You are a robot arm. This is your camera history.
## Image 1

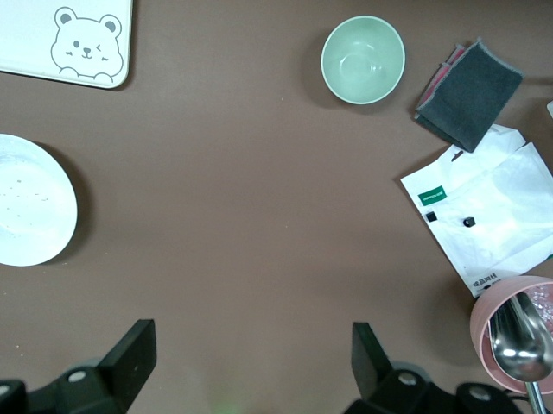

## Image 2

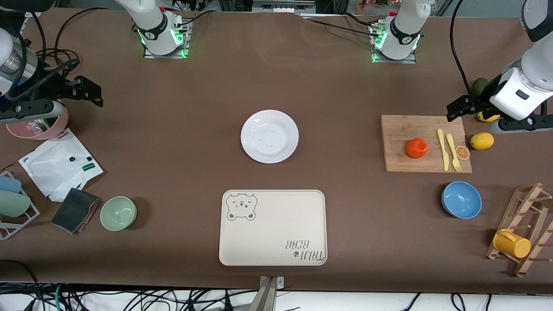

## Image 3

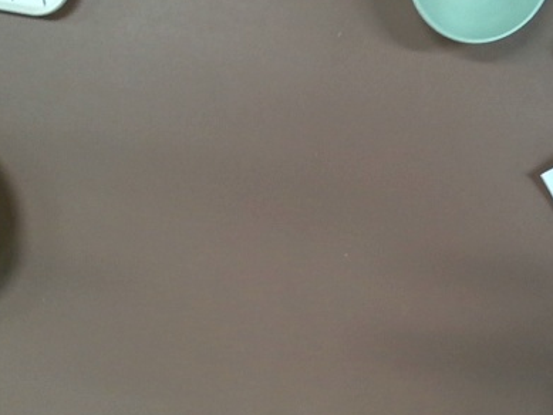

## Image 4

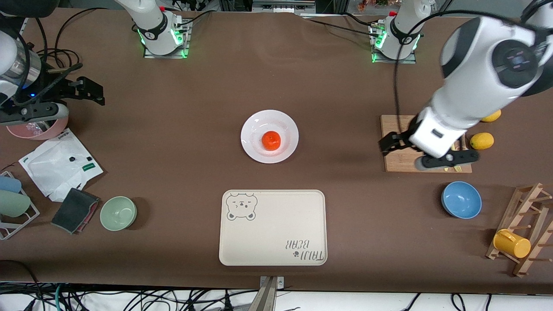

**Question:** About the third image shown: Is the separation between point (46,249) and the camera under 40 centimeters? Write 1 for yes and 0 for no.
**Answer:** 0

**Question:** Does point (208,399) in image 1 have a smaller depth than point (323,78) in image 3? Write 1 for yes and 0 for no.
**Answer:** 0

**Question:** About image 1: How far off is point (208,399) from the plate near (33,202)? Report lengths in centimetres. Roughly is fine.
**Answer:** 50 centimeters

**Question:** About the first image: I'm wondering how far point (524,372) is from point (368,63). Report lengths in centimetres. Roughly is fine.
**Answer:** 57 centimeters

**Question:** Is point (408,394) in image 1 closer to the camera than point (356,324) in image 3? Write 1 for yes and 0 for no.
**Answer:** 1

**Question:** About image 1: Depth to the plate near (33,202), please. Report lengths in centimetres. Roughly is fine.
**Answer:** 58 centimeters

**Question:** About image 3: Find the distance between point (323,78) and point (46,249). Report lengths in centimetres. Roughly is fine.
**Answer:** 34 centimeters

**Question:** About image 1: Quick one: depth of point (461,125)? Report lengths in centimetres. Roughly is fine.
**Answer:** 53 centimeters

